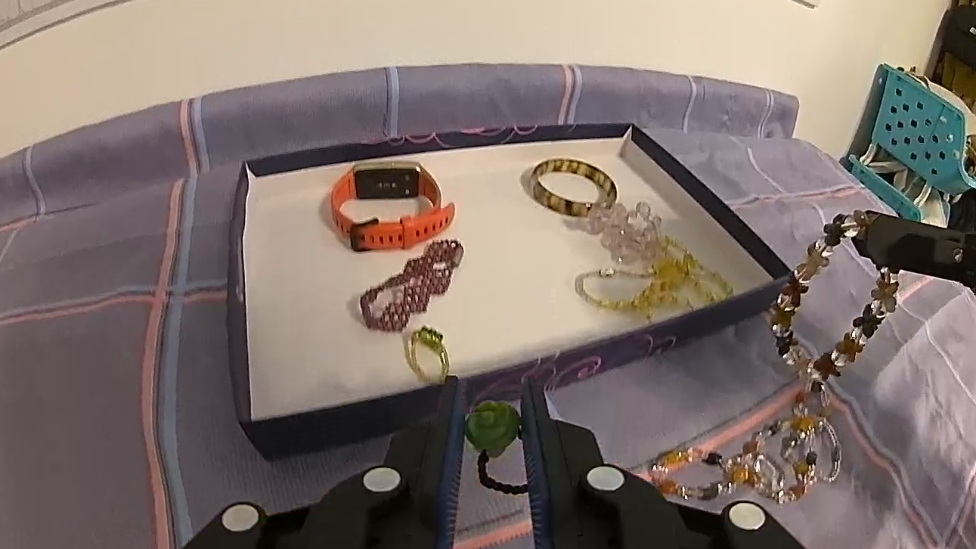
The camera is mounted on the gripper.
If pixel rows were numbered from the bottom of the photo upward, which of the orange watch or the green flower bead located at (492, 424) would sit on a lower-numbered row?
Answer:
The green flower bead.
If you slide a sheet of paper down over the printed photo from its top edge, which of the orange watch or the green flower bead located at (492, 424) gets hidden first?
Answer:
The orange watch.
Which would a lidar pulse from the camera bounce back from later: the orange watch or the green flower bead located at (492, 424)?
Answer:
The orange watch.
